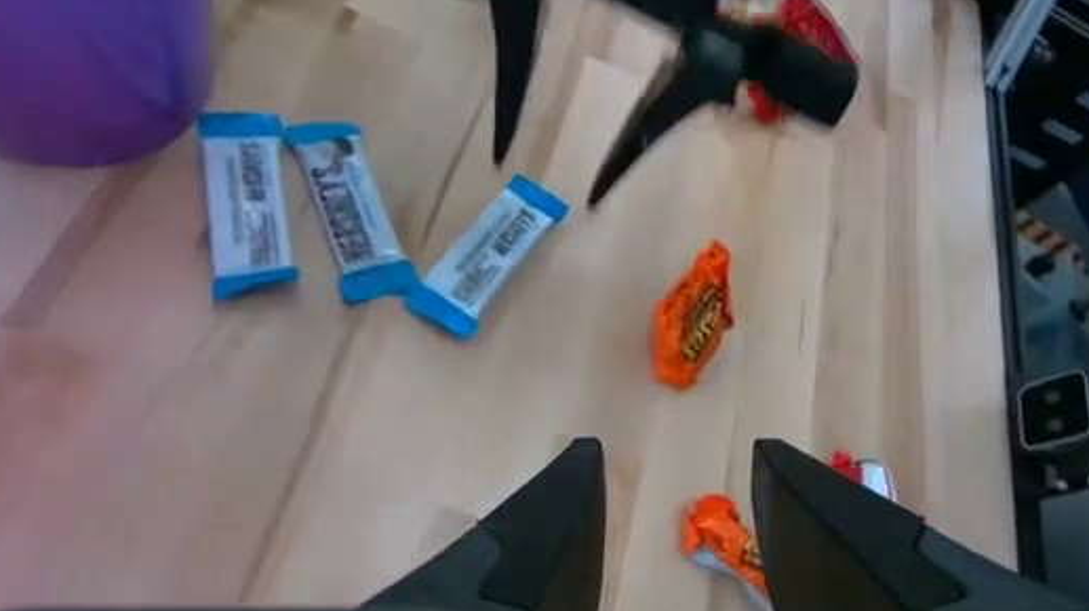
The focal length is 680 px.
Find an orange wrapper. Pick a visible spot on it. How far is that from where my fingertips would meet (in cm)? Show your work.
Where the fingertips would meet: pixel (682, 467), depth ≈ 11.0 cm
Orange wrapper: pixel (694, 319), depth ≈ 33.7 cm
Forward = object depth - fingertip depth = 33.7 - 11.0 = 22.7 cm
Right of the fingertips ≈ 2.7 cm
Down from the fingertips ≈ -3.3 cm
Straight-line distance = √(forward² + right² + down²) = √(22.7² + 2.7² + (-3.3)²) = 23.1 cm
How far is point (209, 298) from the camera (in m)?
0.283
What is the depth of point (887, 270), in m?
0.437
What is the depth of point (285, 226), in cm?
30.0
